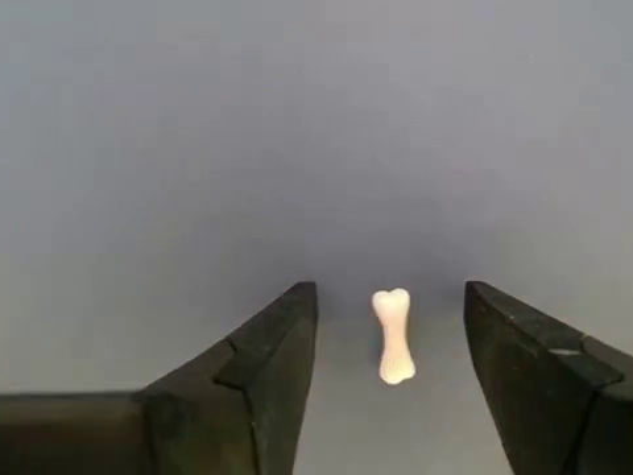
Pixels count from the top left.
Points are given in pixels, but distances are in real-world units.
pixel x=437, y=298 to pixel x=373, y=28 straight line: 0.07 meters
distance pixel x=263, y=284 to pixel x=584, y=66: 0.09 meters
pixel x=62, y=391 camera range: 0.11 meters
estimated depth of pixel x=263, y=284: 0.11 meters
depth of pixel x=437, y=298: 0.11 meters
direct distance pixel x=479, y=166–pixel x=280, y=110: 0.05 meters
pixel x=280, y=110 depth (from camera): 0.10 meters
